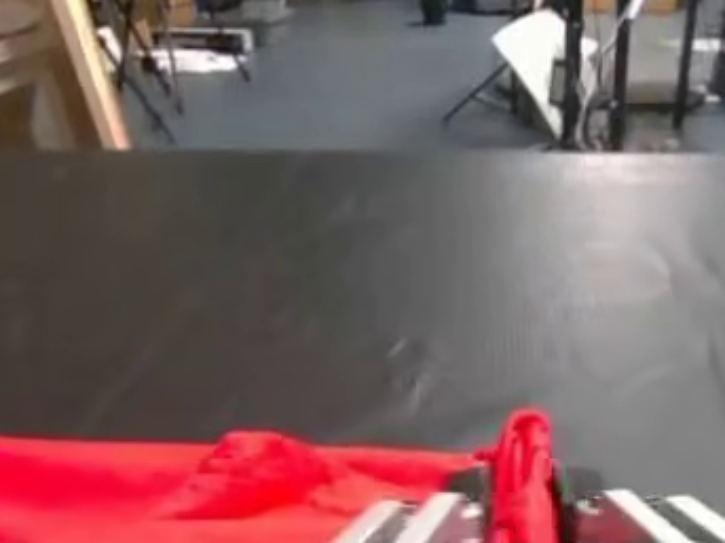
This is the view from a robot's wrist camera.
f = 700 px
Seen from the camera, the point at (309,94) lies at a depth of 386.0 centimetres.
The point at (157,467) appears at a camera distance of 23.4 centimetres.
The point at (94,189) is at a depth of 50.8 centimetres.
Seen from the camera, of the point at (364,199) and the point at (96,451) the further one is the point at (364,199).
Looking through the camera, the point at (123,512) is about 22.6 centimetres away.
Along the camera's viewing axis, the point at (516,66) is 291.9 centimetres out.
